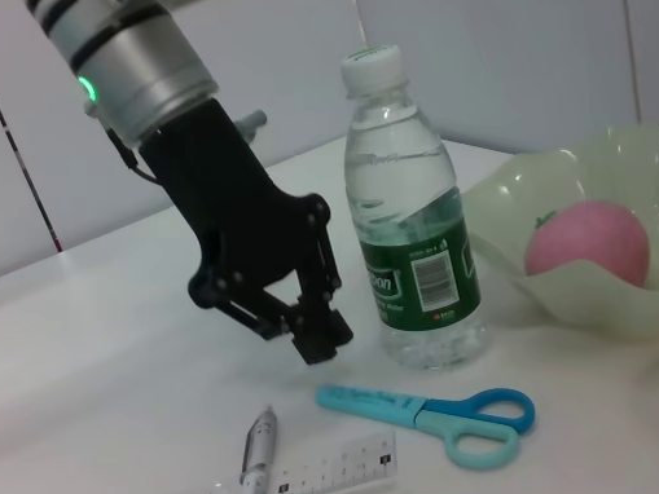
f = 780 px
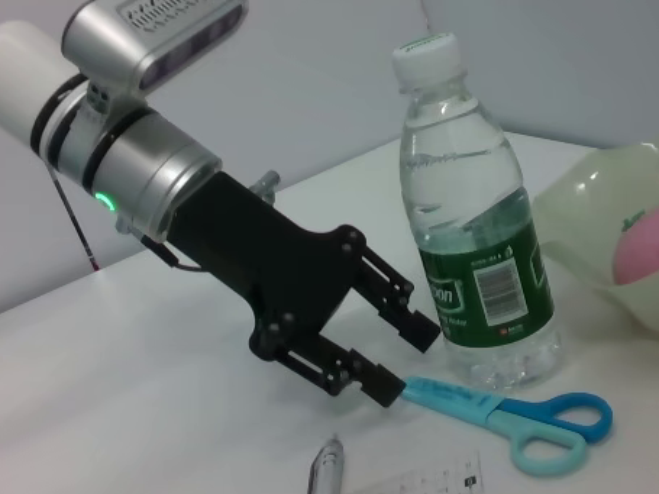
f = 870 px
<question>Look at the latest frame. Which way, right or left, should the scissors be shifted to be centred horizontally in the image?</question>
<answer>Left</answer>
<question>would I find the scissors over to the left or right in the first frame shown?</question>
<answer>Right</answer>
